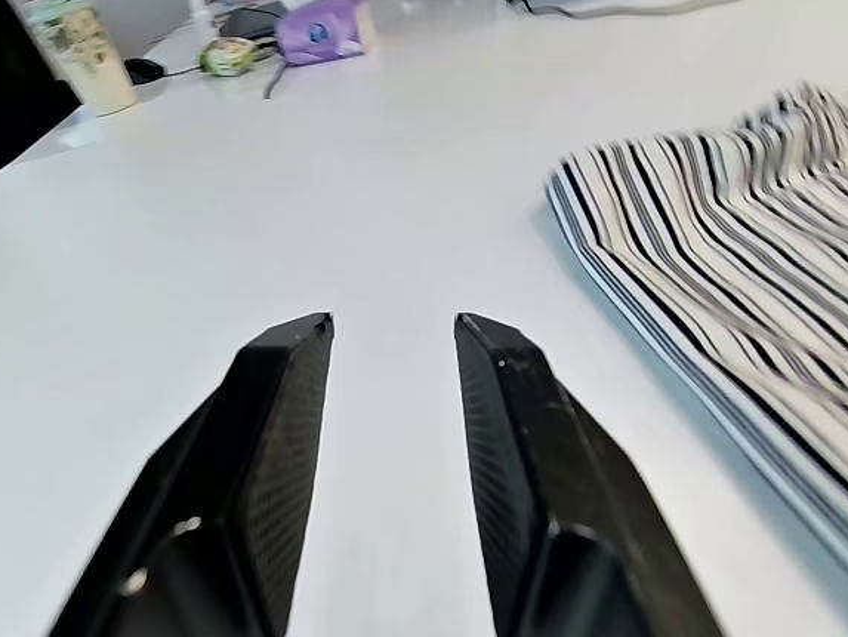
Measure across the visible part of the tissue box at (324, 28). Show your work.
Actual size ≈ 13.5 cm
Edges: (277, 38), (370, 20)
Size in pixels = √((370 - 277)² + (38 - 20)²) = 95 px
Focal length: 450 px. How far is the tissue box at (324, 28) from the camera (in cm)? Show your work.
Depth = focal length × actual size / size in pixels = 450 × 13.5 / 95 = 63.9 cm
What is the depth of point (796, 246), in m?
0.221
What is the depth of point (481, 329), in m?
0.083
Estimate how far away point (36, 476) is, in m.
0.221
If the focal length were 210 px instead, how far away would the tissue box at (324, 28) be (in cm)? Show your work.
Depth = focal length × actual size / size in pixels = 210 × 13.5 / 95 = 29.8 cm
